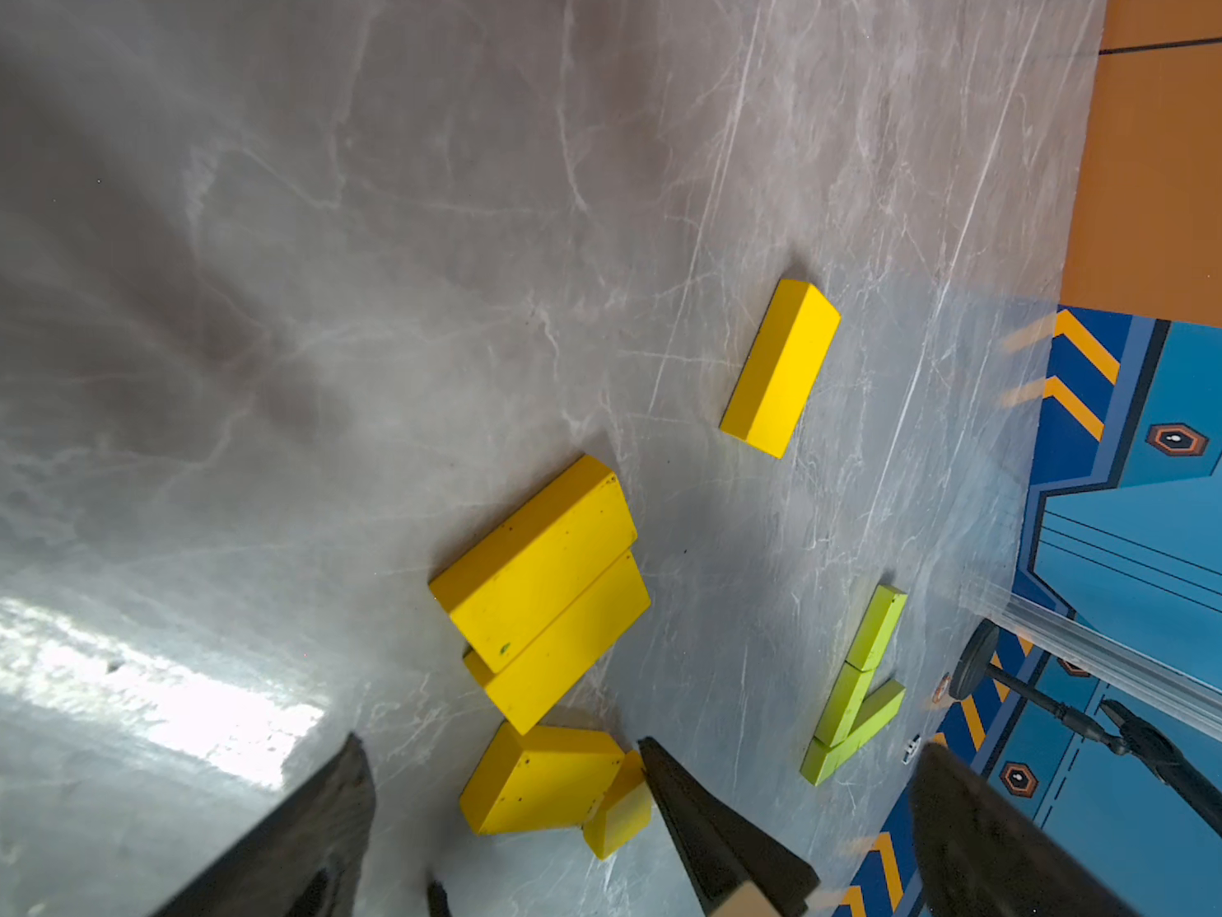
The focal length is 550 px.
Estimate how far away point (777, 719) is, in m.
0.363
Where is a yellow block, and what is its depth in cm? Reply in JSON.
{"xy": [799, 329], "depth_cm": 20.8}
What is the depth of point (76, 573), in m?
0.102
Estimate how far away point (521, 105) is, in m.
0.128
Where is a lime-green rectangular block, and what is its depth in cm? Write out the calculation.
Position in the image: (881, 617)
Endpoints: (860, 670), (893, 588)
Size in the image = sqrt((893 - 860)^2 + (670 - 588)^2) = 88 px
Real size ≈ 6.2 cm
Depth = focal length * real size / size in the image = 550 * 6.2 / 88 = 38.8 cm
